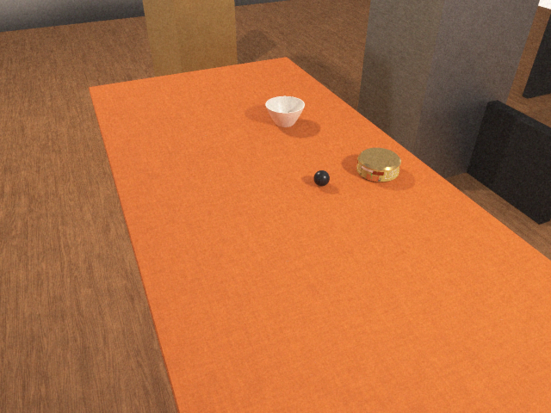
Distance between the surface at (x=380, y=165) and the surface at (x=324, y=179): 0.12 m
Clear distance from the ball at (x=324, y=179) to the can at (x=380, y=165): 0.07 m
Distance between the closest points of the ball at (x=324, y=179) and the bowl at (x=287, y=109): 0.21 m
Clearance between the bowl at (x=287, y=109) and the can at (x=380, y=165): 0.20 m
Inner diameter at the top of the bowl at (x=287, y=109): 0.09 m
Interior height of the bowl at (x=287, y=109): 0.05 m
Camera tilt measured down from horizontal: 38°
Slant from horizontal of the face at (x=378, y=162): 0°
